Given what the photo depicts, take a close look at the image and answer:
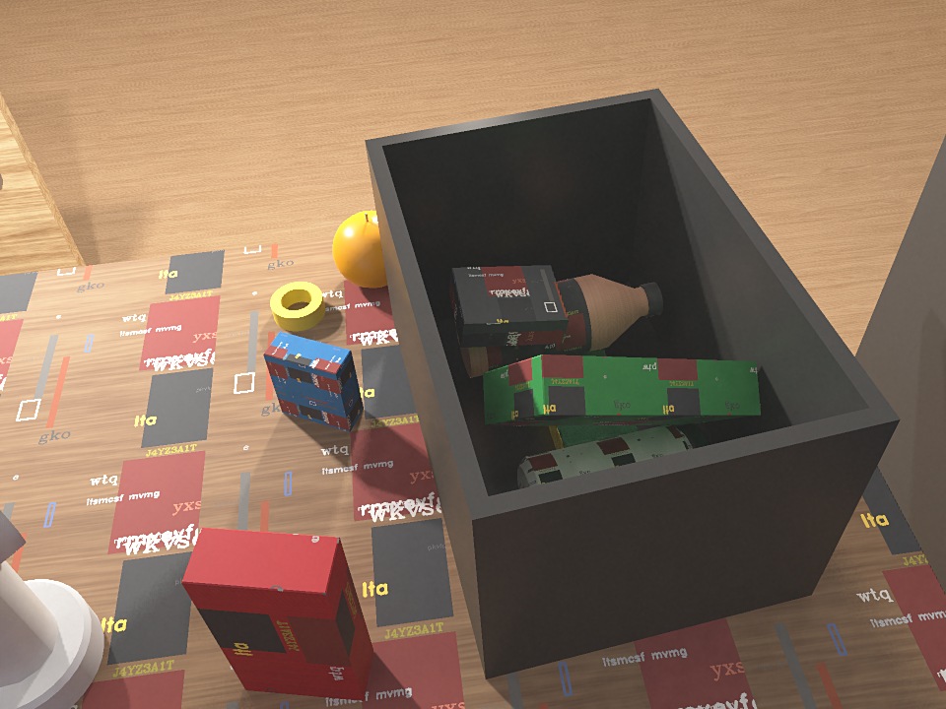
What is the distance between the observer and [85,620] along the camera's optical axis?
2.167 feet

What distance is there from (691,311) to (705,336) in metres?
0.030

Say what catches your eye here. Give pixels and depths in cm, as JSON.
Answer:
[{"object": "box", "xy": [506, 306], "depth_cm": 71.1}]

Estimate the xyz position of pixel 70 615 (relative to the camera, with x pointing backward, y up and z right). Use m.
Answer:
(-0.663, -0.196, -0.301)

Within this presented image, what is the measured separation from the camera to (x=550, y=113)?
75.4 centimetres

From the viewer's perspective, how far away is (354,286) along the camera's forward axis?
94.3cm

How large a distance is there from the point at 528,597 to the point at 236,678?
0.802 feet

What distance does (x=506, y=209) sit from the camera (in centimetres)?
81.4

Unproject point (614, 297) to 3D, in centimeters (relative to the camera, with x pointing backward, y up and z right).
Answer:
(-77.1, 4.9, 12.3)

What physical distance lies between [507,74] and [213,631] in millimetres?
2551

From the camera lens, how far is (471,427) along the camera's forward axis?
2.641 feet

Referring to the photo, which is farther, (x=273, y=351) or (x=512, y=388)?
(x=273, y=351)

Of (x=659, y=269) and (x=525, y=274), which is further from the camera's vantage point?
(x=659, y=269)

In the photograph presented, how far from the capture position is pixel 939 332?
107.9 centimetres

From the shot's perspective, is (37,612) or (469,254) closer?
(37,612)

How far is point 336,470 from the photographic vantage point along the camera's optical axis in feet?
2.571

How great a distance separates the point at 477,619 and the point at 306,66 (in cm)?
267.6

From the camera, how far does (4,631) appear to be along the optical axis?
59.3cm
